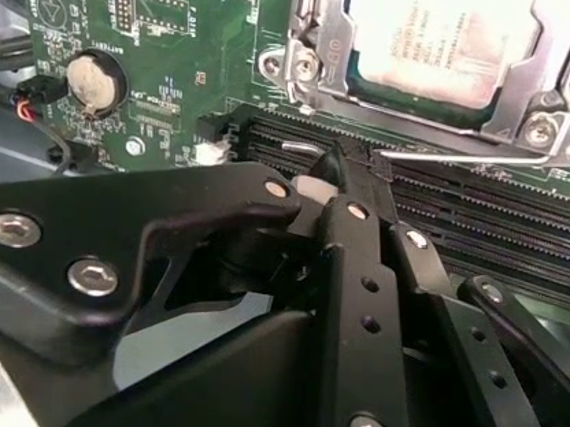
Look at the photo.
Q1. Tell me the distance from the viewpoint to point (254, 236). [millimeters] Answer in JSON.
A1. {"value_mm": 105}

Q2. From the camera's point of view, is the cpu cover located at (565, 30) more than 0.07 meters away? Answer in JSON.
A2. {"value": true}

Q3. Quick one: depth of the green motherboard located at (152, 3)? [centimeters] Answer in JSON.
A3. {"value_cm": 17.6}

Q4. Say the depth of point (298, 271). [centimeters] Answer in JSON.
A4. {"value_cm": 11.2}

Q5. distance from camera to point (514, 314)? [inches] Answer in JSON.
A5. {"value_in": 4.4}

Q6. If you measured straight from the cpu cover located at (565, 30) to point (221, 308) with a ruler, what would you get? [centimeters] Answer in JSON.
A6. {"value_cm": 10.5}

